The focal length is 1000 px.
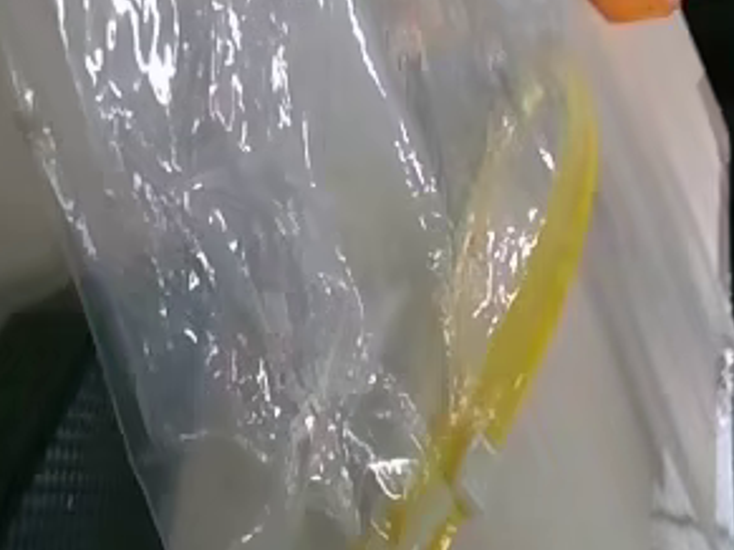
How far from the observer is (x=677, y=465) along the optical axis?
30.6 centimetres

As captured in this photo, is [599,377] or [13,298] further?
[599,377]

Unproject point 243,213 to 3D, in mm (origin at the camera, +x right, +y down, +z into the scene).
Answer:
(-12, -6, 102)

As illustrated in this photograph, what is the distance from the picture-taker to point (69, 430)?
0.073 meters

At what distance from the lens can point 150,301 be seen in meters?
0.088

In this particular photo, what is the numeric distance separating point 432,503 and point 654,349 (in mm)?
234

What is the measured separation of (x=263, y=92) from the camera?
4.28 inches

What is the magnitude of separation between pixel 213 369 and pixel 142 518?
1.6 centimetres

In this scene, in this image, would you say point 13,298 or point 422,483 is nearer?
point 13,298

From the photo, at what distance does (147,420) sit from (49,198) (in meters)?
0.020

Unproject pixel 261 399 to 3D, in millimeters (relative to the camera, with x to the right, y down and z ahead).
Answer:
(-10, 12, 101)

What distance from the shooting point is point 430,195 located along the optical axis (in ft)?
0.484

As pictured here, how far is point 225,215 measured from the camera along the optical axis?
0.099 meters

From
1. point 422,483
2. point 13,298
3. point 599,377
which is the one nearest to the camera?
point 13,298

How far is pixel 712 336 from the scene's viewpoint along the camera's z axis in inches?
19.95

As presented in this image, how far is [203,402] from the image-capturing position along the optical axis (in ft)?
0.305

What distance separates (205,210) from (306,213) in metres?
0.019

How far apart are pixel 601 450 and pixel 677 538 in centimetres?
6.0

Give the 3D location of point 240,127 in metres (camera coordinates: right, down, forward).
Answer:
(-0.013, -0.015, 0.104)

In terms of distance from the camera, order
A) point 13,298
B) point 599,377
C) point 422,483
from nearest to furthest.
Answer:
point 13,298 < point 422,483 < point 599,377

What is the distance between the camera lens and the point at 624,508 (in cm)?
23.3

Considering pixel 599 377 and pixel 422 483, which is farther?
pixel 599 377

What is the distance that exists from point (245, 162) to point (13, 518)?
4.8 centimetres
